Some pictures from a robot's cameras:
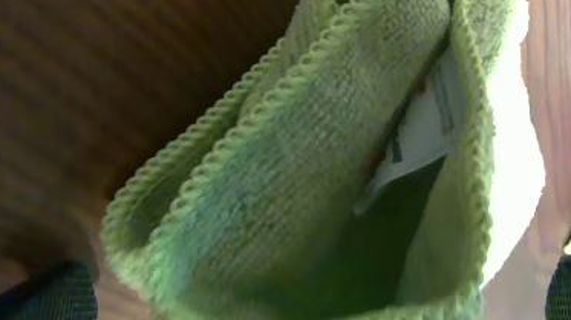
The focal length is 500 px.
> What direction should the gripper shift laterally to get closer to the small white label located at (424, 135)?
right
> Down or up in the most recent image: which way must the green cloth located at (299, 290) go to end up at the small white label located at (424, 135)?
up
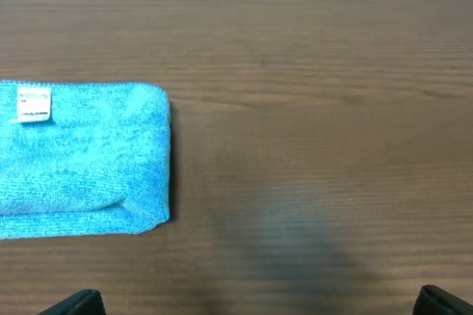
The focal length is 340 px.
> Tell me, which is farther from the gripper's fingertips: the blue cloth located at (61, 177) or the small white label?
small white label
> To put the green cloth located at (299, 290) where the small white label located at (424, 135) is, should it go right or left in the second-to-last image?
right
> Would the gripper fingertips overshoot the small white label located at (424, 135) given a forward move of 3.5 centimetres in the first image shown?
yes
